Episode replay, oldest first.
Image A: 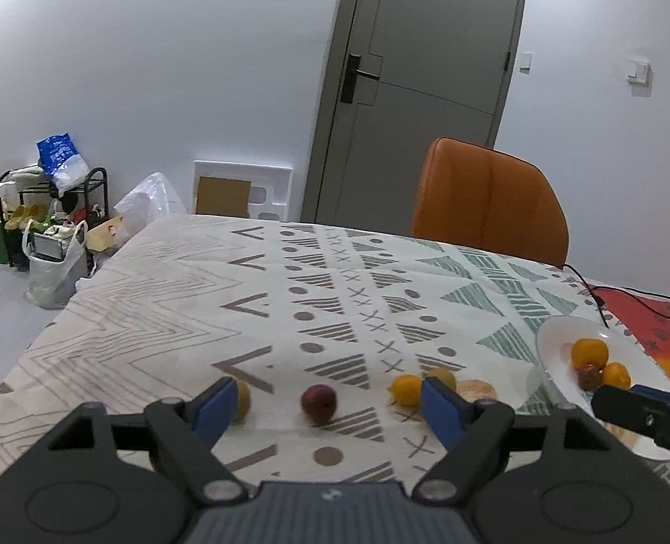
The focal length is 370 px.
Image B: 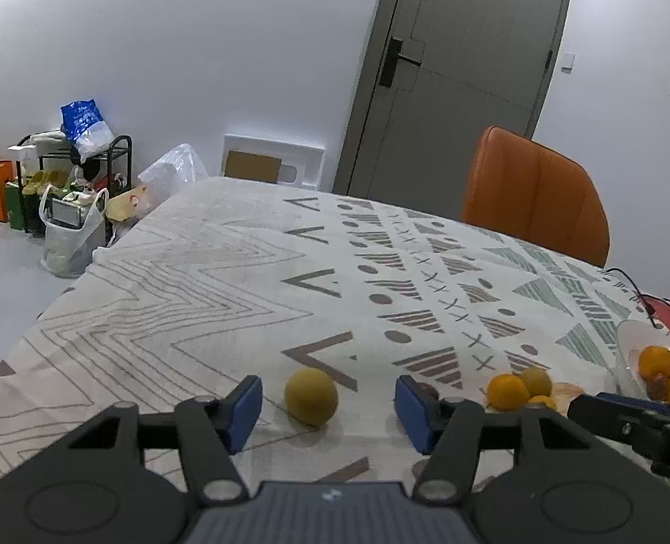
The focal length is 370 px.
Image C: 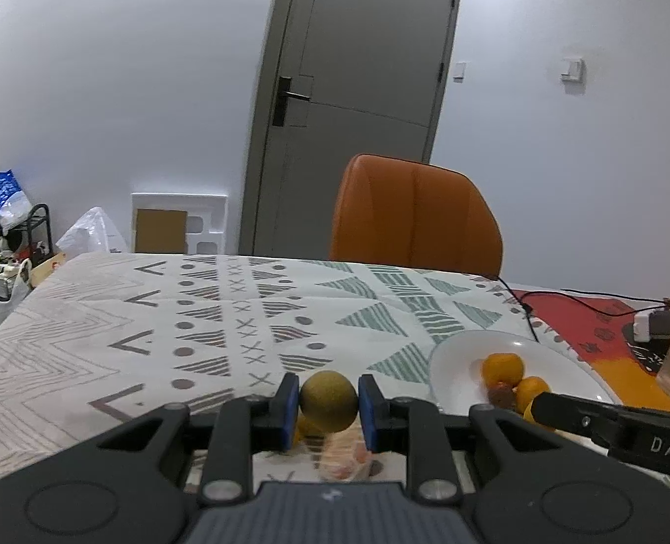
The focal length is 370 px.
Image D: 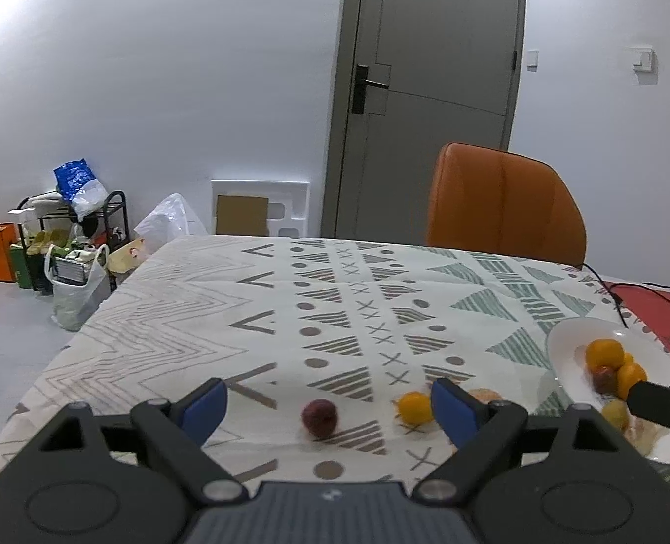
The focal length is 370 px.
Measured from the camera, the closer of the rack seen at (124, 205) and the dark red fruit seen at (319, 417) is the dark red fruit.
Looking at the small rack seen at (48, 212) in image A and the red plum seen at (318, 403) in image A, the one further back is the small rack.
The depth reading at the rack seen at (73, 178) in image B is 1363 millimeters.
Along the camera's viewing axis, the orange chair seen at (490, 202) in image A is 837 millimeters out.
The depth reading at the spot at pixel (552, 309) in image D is 407 millimeters.
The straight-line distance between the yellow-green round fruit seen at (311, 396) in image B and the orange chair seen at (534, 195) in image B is 802 millimeters.
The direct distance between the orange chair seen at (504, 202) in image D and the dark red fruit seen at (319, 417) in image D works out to 775 millimeters.
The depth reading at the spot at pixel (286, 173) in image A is 1637 millimeters.
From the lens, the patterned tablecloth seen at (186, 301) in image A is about 314 millimeters away.
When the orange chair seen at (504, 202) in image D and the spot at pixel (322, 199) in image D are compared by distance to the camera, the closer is the orange chair seen at (504, 202) in image D.
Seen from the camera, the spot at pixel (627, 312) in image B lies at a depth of 399 millimeters.
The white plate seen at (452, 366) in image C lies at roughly 314 millimeters from the camera.
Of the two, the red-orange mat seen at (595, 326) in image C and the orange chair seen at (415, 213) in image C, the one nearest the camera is the red-orange mat.
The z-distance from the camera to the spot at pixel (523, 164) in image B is 722 millimeters.
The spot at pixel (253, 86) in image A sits 1453 millimeters from the camera.
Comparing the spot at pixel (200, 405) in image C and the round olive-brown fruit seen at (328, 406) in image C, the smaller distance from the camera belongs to the round olive-brown fruit seen at (328, 406) in image C.
